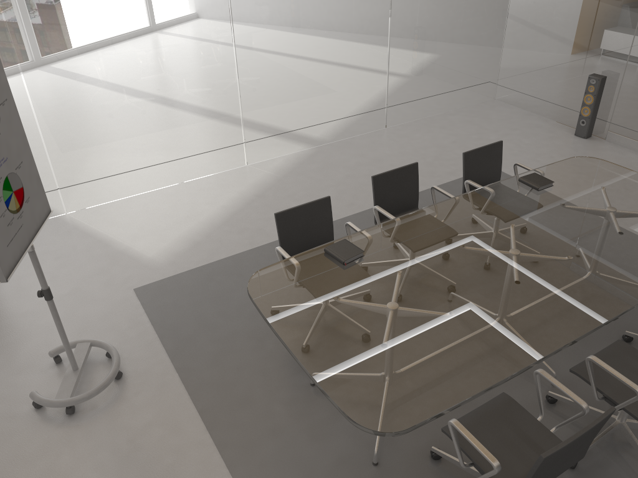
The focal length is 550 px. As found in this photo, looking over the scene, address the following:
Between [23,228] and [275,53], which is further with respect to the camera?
[275,53]

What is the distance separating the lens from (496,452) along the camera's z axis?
2466 mm

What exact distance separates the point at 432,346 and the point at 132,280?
2631 mm

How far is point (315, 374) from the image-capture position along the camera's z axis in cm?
248

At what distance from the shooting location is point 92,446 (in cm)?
305

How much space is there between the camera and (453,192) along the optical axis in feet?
17.7

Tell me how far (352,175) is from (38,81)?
2.98m

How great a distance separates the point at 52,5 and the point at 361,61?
3.15 meters

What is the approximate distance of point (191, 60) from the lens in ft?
17.0

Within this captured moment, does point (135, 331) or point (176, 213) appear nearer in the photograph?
point (135, 331)

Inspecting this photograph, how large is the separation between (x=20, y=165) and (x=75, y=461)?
5.24ft

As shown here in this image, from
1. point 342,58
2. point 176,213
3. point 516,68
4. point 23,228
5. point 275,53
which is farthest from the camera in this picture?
point 516,68

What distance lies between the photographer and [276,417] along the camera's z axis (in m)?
3.18

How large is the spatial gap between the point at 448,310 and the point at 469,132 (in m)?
4.29

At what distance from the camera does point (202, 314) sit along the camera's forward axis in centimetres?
395

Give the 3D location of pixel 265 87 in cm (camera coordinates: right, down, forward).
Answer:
(-55, -157, 570)

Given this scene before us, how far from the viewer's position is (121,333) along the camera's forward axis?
12.5ft

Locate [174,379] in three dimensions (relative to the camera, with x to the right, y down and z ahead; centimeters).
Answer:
(-90, 88, 344)

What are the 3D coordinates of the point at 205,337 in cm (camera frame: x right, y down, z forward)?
(-77, 67, 375)

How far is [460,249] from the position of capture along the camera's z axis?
3.29 metres

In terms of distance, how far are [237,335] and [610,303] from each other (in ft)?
7.45

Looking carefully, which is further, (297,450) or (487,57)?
(487,57)

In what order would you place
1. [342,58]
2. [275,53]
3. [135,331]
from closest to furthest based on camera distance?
[135,331] < [275,53] < [342,58]
